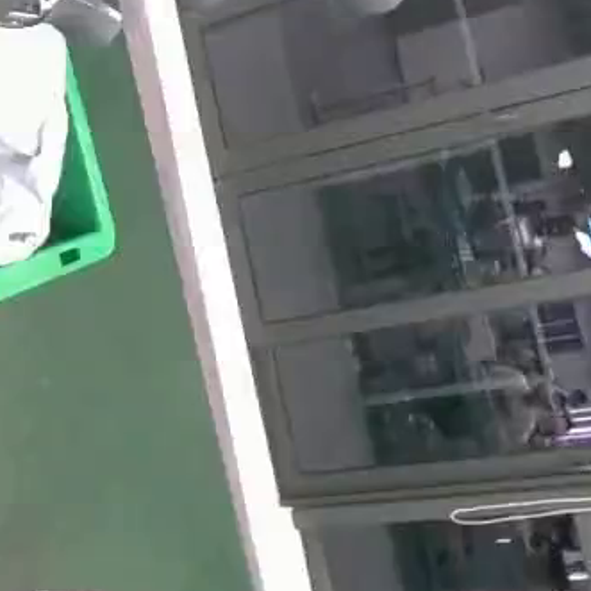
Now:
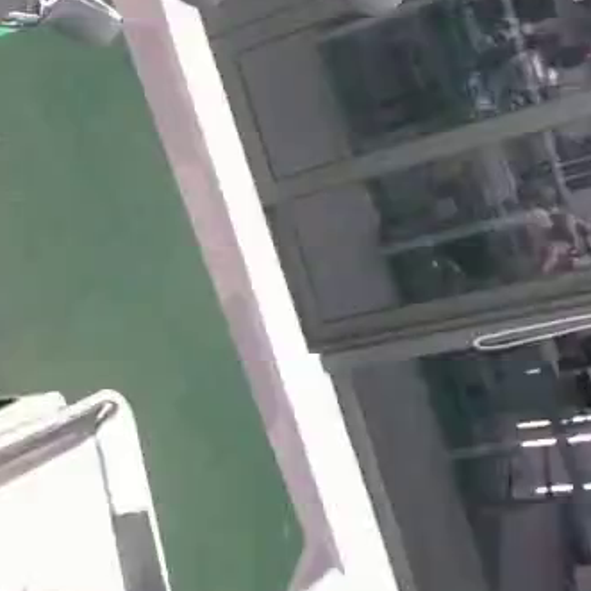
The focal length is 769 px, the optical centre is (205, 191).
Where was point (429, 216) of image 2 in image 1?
[409, 370]
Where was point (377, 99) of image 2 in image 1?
[371, 254]
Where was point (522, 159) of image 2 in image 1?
[503, 319]
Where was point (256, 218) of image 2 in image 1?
[241, 361]
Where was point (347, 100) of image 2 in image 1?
[341, 252]
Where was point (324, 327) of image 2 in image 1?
[298, 480]
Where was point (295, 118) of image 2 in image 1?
[289, 264]
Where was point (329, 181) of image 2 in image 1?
[317, 329]
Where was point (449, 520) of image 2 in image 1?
out of view
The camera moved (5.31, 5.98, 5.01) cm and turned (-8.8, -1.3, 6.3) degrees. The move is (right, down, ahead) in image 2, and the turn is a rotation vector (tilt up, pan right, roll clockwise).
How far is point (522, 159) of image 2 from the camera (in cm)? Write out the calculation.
In image 1: (503, 319)
Lens distortion: small
Corrected for the turn = (503, 319) rotated by (8.8, 1.3, -6.3) degrees = (526, 166)
Disparity in y = 166 - 159 = 7 px, too small to triangulate
Depth by eye ≈ 260.9 cm
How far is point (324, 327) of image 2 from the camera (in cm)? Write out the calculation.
In image 1: (298, 480)
Lens distortion: small
Corrected for the turn = (298, 480) rotated by (8.8, 1.3, -6.3) degrees = (335, 340)
Disparity in y = 340 - 327 = 13 px
Pixels from centre = 340 - 191 = 149 px
Depth = (focal length * move down - pixels from centre * move ahead) / disparity = (769 * 5.98 - 149 * 5.01) / 13 = (4598.62 - 746.49) / 13 = 3852.13 / 13 = 296.3 cm
